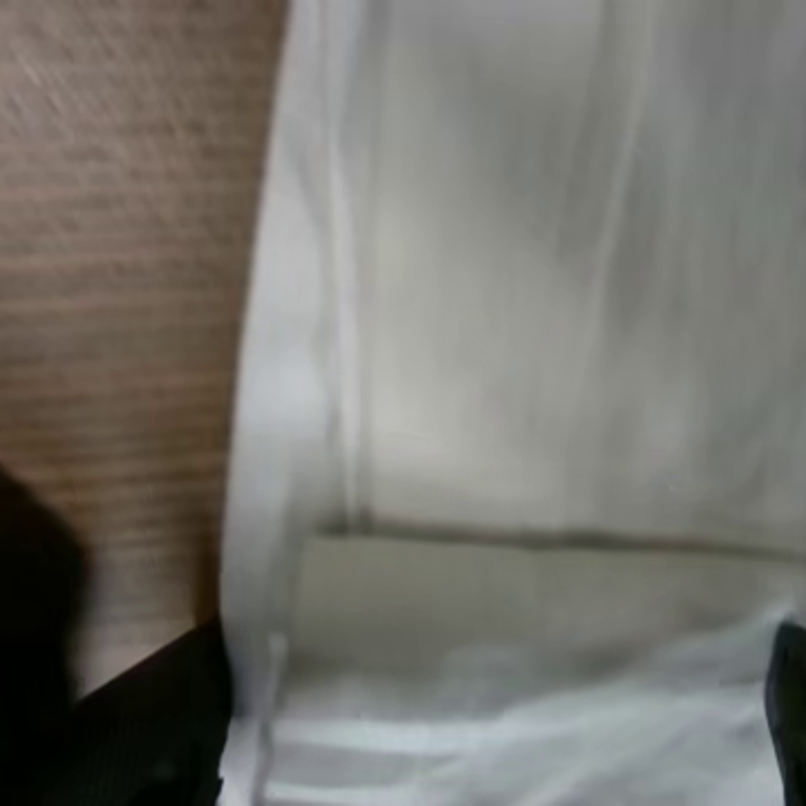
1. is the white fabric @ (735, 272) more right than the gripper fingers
Yes.
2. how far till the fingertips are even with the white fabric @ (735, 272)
0.9 cm.
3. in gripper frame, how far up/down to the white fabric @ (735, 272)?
5.0 cm up.
